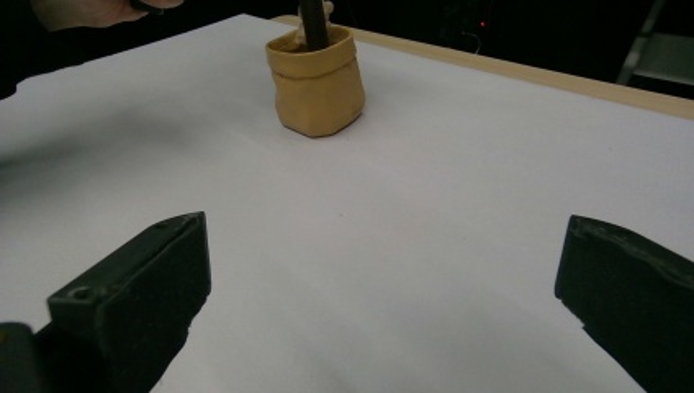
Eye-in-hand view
[request] What is the true 3D distance from the point at (x=210, y=40) to the point at (x=198, y=87), in cm?
[reply] 19.3 cm
[request] In three-dimensional space, how far apart are the point at (x=69, y=58) and the point at (x=102, y=126), in cm?
[reply] 8.2 cm
[request] How far into the scene is the point at (x=69, y=58), counting from the camera, in cm?
[reply] 31.4 cm
[request] How far is the point at (x=264, y=120) from the point at (x=465, y=45), in cm?
[reply] 153.7 cm
[request] I need to know which of the point at (x=264, y=120) and the point at (x=198, y=87) is farther from the camera.
[reply] the point at (x=198, y=87)
[request] What depth would a depth sensor at the camera report for the point at (x=102, y=126), in cm?
[reply] 37.8 cm
[request] how about the point at (x=465, y=45), is it farther than 100 cm from the camera
Answer yes or no.
[reply] yes
[request] how far away is the point at (x=156, y=56) from the camera in this shot
Answer in cm.
[reply] 54.0 cm
